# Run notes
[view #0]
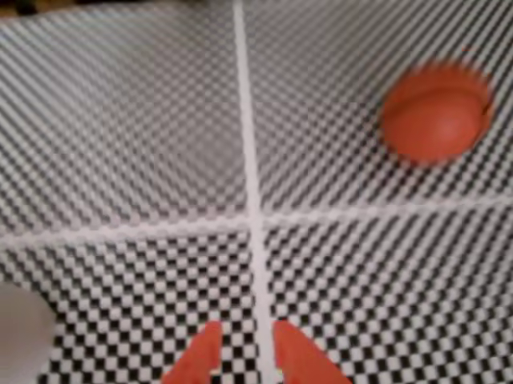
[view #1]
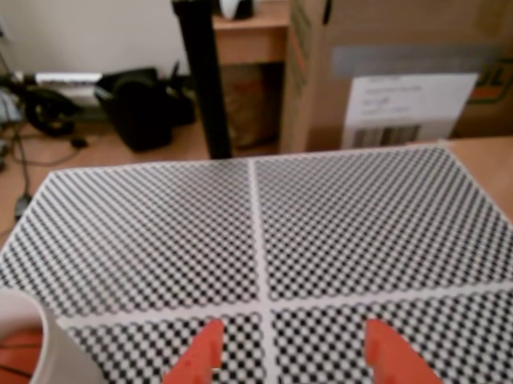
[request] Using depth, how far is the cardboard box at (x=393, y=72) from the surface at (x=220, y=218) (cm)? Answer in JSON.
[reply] {"answer_cm": 32.8}
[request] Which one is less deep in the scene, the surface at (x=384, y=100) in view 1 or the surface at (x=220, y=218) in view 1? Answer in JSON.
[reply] {"answer": "surface at (x=220, y=218) in view 1"}
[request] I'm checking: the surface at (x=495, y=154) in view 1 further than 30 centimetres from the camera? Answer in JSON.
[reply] {"answer": true}
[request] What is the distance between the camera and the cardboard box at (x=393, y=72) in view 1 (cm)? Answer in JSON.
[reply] {"answer_cm": 40.4}
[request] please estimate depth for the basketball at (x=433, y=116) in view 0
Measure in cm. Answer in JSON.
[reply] {"answer_cm": 16.7}
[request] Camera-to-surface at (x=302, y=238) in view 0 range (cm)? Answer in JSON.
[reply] {"answer_cm": 18.6}
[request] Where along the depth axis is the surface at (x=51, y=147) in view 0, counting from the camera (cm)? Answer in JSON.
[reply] {"answer_cm": 20.3}
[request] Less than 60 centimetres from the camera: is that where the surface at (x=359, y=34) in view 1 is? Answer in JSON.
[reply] {"answer": true}
